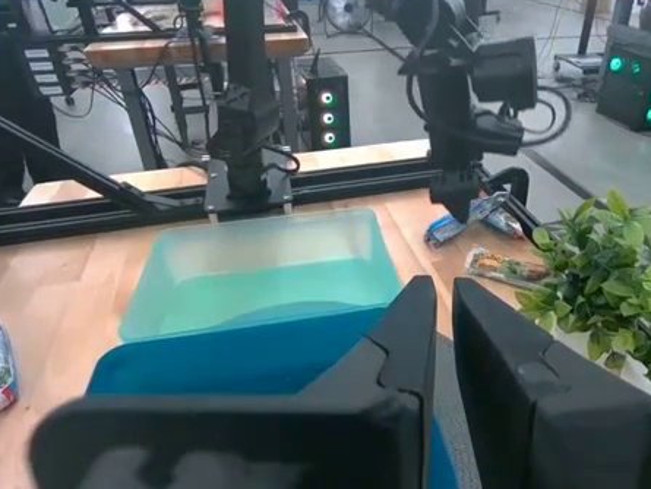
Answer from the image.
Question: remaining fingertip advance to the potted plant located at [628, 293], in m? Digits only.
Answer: 0.240

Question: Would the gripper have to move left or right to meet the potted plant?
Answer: right

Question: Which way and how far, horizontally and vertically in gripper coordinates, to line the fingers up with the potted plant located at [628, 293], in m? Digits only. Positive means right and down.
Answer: 0.177, 0.132

